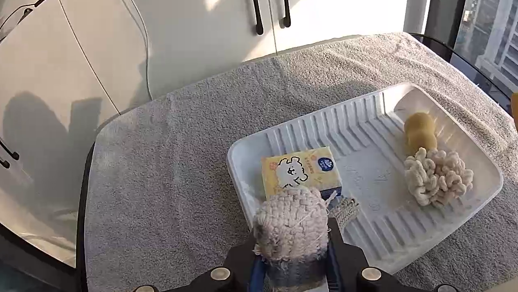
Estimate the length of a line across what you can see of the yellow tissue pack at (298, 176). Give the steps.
Real span ≈ 7.5 cm
Opposite edges: (263, 182), (338, 170)
Apparent span = √((338 − 263)² + (182 − 170)²) = 76 px
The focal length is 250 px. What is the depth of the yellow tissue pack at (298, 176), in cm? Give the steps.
Distance = focal length × real span ÷ apparent span = 250 × 7.5 ÷ 76 = 24.7 cm
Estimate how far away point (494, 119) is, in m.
0.31
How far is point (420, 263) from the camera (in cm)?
20.9
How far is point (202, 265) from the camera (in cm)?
22.6
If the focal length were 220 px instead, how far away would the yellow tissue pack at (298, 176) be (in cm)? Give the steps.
Distance = focal length × real span ÷ apparent span = 220 × 7.5 ÷ 76 = 21.7 cm
